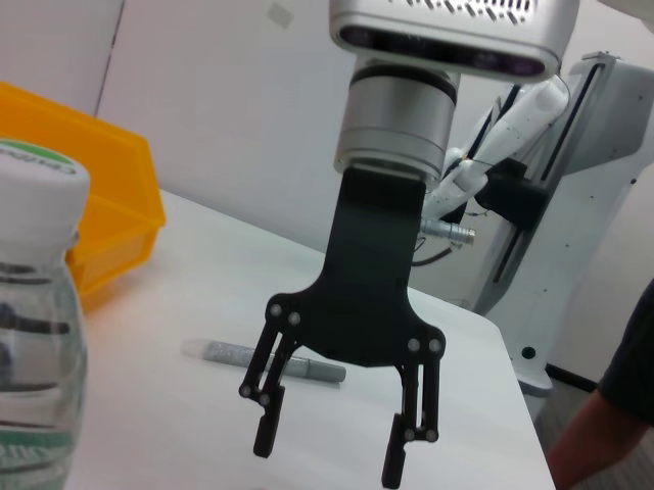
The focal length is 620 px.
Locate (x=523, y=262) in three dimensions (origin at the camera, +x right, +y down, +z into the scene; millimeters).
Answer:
(669, 49, 2057)

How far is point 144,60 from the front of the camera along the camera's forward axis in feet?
2.732

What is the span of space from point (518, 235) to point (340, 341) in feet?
6.231

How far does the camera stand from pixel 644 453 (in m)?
2.522

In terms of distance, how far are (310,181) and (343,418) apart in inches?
18.22

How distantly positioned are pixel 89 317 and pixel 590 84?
1.842 m

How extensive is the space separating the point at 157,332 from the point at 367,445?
0.579 feet

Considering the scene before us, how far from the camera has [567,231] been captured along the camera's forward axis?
201.1 cm

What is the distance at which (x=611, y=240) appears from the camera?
2773mm

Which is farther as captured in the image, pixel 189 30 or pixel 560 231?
pixel 560 231

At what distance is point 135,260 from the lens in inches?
19.75

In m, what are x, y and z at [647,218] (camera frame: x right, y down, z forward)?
(1.419, -0.126, 2.730)

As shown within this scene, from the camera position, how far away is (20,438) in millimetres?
163

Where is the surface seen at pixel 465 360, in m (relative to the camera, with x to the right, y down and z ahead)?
(0.149, 0.117, 0.643)

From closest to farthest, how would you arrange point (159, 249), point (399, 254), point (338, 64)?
point (399, 254)
point (159, 249)
point (338, 64)

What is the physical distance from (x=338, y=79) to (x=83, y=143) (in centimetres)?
39.4

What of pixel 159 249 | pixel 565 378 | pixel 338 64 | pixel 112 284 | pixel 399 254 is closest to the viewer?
pixel 399 254

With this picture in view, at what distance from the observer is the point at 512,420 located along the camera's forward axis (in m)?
0.550

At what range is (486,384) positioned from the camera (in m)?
0.605

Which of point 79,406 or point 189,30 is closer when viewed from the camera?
point 79,406

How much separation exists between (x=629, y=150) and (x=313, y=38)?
1.455m

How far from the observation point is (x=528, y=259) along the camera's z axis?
2052 mm

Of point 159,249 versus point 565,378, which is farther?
point 565,378
